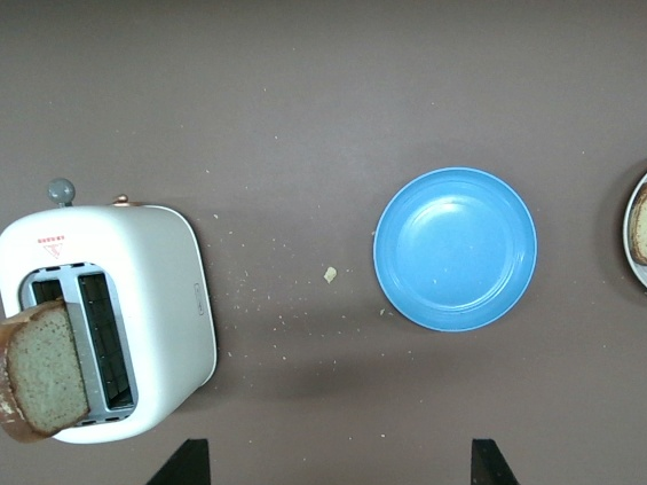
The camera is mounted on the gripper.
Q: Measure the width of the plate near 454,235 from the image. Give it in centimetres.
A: approx. 19.7cm
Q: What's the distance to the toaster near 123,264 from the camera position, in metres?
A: approx. 0.394m
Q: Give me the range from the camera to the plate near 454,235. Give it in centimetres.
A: approx. 54.6cm
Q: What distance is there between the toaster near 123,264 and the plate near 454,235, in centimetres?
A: approx. 36.0cm
